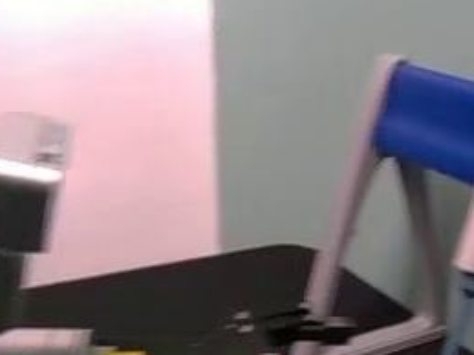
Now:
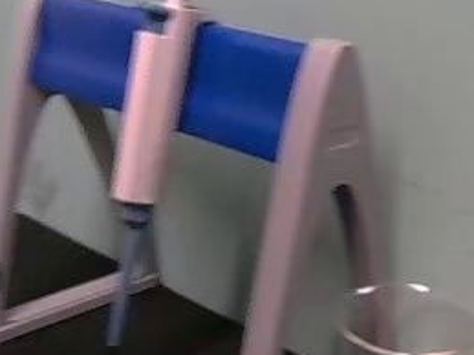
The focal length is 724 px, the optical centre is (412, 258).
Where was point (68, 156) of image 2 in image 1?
[372, 205]
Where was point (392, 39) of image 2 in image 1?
out of view
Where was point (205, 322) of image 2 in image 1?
out of view
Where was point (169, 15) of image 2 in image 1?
out of view
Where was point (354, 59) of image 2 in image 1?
out of view
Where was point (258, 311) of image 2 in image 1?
out of view
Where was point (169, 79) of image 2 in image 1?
out of view
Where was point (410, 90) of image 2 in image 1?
out of view
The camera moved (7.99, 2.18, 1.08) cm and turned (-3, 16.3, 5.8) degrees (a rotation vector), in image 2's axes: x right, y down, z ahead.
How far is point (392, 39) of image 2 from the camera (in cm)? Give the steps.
Same point in image 1: out of view, so can't triangulate
Estimated depth ~ 46.7 cm
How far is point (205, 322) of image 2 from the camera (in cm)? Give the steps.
Same point in image 1: out of view, so can't triangulate
Estimated depth ~ 63.5 cm
